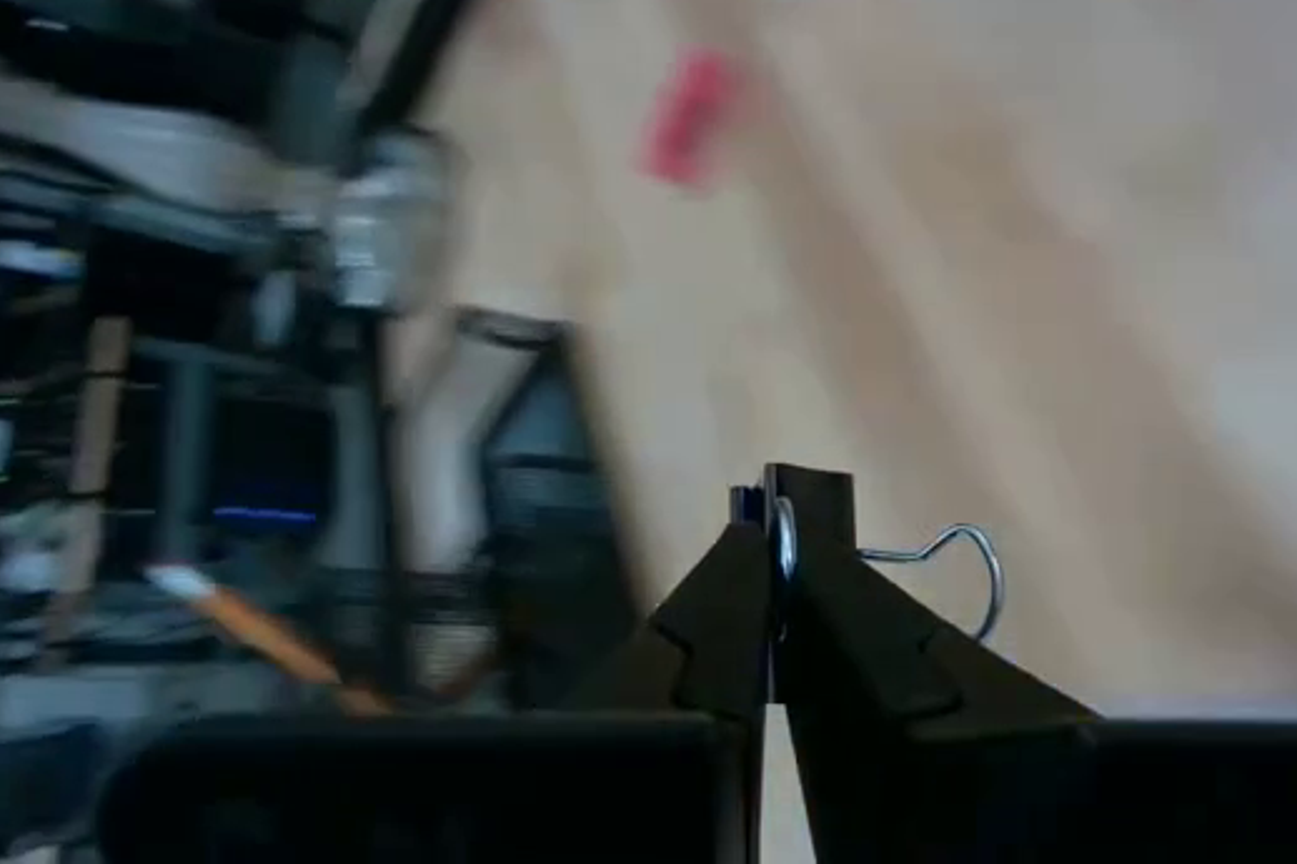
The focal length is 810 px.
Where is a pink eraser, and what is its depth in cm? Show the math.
Pixel: (699, 91)
Edge pixels: (667, 180), (711, 52)
Apparent size = √((711 - 667)² + (180 - 52)²) = 135 px
Physical size ≈ 5.3 cm
Depth = focal length · physical size / apparent size = 810 · 5.3 / 135 = 31.8 cm
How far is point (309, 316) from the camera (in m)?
0.60
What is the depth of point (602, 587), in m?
0.31
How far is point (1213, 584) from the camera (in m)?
0.16
